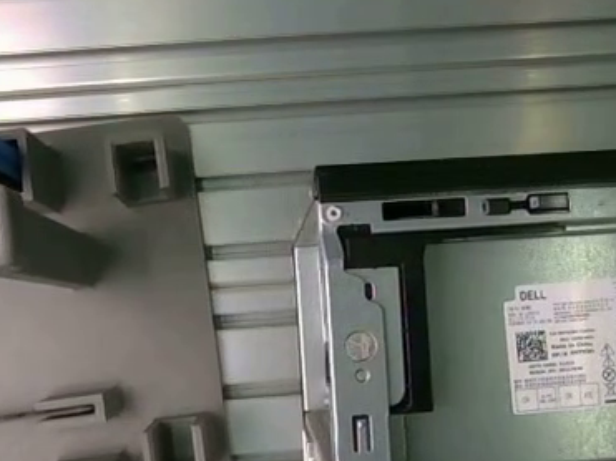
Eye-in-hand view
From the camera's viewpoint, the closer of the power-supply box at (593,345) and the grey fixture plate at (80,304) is the power-supply box.
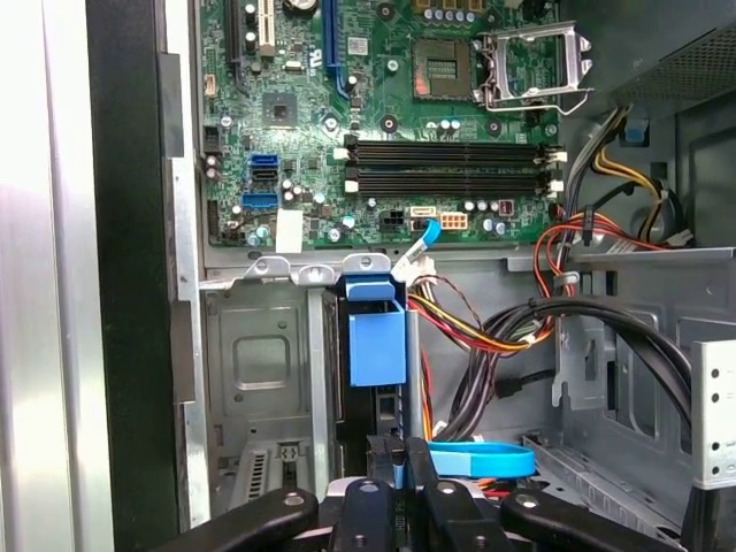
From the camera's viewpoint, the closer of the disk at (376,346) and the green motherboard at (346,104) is the disk.
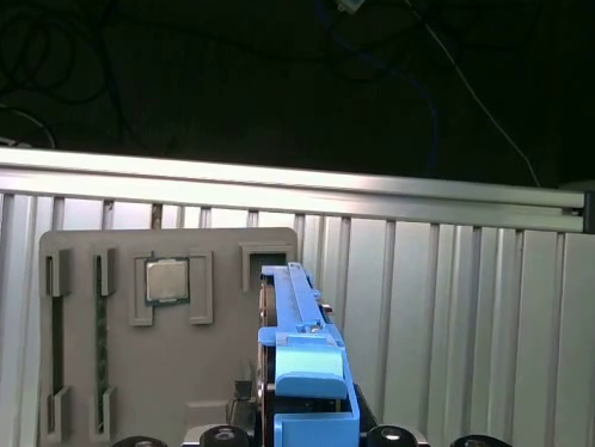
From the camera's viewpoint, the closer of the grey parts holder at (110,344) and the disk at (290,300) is the disk.
